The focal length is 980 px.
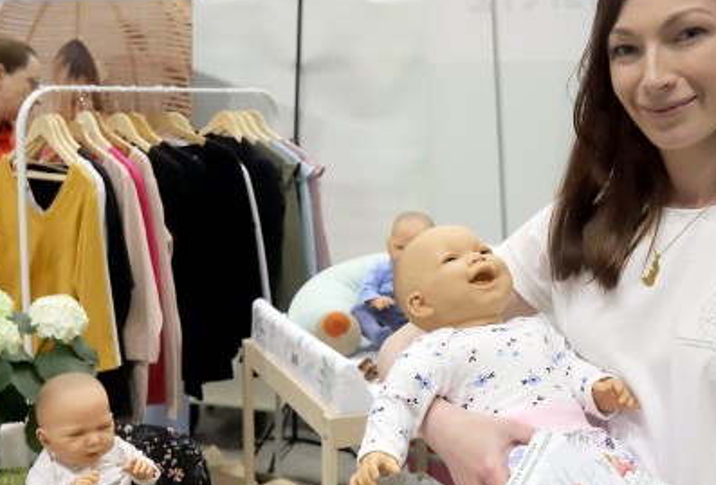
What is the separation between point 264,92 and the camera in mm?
3913

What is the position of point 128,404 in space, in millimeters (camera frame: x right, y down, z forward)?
(-702, 498, 2995)

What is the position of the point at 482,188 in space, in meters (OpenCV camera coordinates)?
(0.42, -0.18, 3.30)

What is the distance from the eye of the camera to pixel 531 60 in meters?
3.14

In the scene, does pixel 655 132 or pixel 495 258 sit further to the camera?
pixel 495 258

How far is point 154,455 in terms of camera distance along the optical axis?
230 centimetres

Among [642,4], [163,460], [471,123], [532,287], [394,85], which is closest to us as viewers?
[642,4]

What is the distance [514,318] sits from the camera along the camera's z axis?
4.89ft

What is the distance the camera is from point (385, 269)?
3.01 meters

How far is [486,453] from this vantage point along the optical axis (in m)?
1.18

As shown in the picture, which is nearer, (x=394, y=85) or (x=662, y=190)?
(x=662, y=190)

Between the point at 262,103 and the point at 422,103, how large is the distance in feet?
2.61

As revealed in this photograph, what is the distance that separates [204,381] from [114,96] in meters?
1.40

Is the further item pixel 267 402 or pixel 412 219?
pixel 267 402

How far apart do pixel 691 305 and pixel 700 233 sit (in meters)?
0.09

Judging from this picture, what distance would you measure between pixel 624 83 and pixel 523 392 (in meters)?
0.49

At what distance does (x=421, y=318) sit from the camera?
4.99ft

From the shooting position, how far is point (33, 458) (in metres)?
1.81

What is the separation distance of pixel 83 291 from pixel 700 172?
2.05 meters

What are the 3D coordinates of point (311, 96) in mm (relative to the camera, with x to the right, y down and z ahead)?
(-202, -631, 4287)

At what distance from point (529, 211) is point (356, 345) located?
2.76 ft

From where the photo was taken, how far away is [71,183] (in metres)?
2.84

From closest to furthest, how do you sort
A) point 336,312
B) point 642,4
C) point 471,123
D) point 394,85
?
point 642,4, point 336,312, point 471,123, point 394,85
